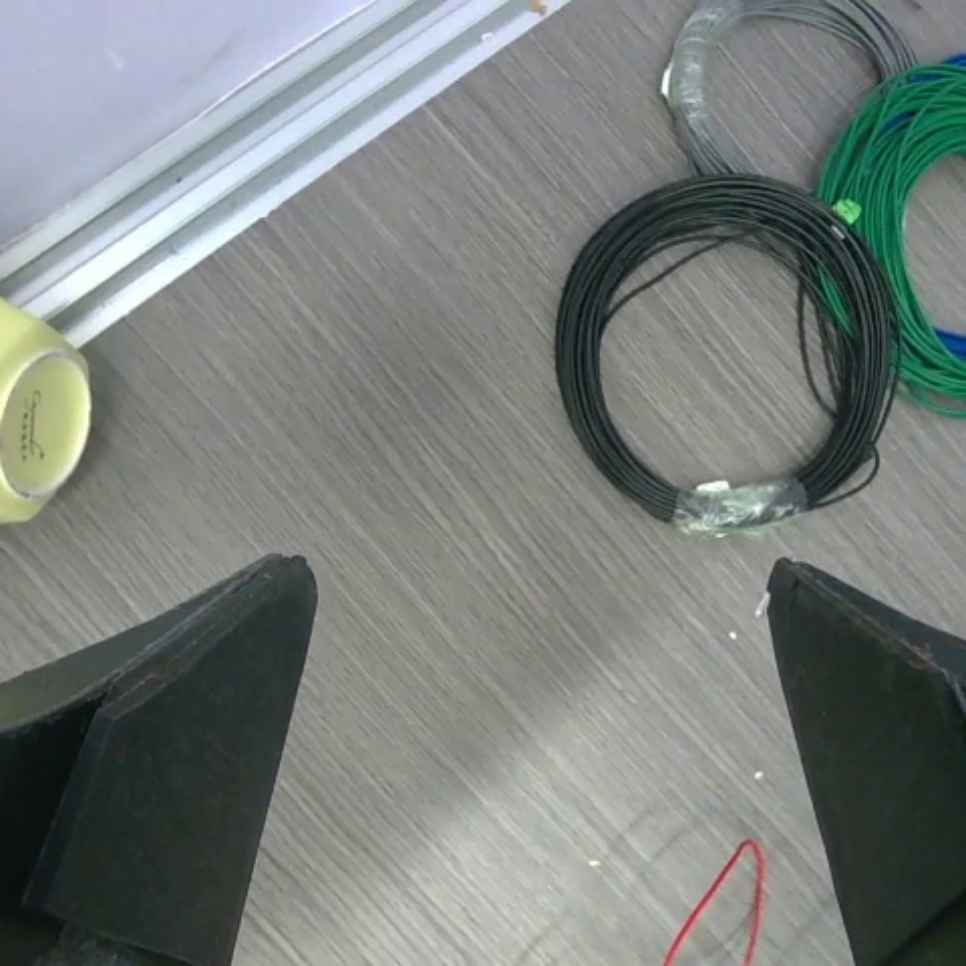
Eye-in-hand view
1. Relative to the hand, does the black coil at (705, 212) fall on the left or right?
right
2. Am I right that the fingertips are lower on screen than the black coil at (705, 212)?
yes
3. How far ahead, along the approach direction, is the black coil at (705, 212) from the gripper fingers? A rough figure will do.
around 8 in
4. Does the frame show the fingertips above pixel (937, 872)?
yes
